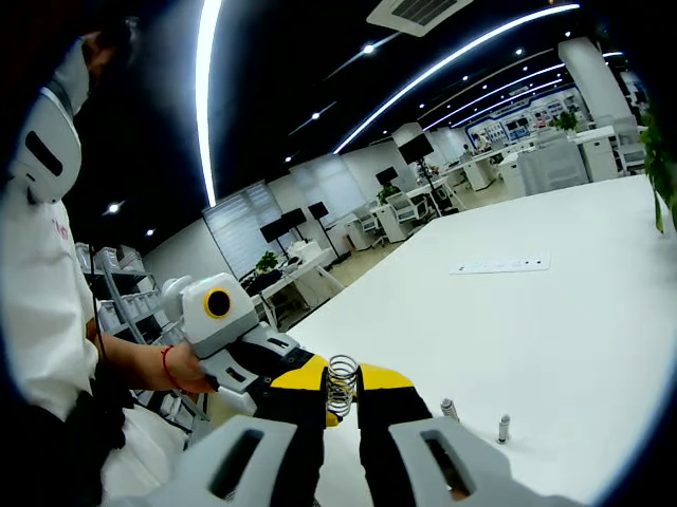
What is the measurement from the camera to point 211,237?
4.099m

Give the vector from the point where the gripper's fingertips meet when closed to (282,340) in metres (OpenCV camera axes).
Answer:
(-0.059, 0.011, 0.066)

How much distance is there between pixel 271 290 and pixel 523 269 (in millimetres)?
2136

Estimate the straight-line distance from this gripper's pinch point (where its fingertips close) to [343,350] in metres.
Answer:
0.426

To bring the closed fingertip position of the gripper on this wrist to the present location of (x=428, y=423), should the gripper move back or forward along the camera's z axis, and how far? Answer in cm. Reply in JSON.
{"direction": "back", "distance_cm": 7.4}

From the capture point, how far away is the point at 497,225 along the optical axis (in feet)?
2.193

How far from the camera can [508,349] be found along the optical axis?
0.256 metres

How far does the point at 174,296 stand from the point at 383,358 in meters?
0.387

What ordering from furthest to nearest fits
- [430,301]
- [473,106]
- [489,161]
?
1. [473,106]
2. [489,161]
3. [430,301]

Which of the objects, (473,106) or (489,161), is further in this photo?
(473,106)

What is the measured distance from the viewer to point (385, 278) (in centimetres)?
82.5

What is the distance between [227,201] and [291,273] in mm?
3188

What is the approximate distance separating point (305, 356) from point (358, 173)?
613.7 centimetres

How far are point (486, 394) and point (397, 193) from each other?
149.15 inches

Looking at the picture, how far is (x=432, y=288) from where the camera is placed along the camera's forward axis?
22.39 inches

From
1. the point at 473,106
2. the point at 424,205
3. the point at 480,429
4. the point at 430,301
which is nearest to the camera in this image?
the point at 480,429

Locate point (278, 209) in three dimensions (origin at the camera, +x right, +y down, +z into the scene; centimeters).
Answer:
(-145.4, -118.4, 481.8)

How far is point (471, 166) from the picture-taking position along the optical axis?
170.97 inches

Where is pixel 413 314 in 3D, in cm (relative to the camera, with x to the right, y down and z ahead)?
(16.9, 12.7, 51.0)

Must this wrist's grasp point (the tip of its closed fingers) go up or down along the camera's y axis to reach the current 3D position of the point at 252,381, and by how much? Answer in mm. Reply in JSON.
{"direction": "down", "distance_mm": 29}

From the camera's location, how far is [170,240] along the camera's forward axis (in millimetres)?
3696

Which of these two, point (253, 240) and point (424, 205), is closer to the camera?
point (424, 205)

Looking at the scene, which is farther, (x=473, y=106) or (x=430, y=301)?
(x=473, y=106)

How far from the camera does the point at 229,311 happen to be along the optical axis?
18.2 cm

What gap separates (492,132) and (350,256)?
602.4cm

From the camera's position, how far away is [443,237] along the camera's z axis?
0.893 m

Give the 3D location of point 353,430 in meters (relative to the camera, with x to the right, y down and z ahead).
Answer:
(0.017, 0.265, 0.276)
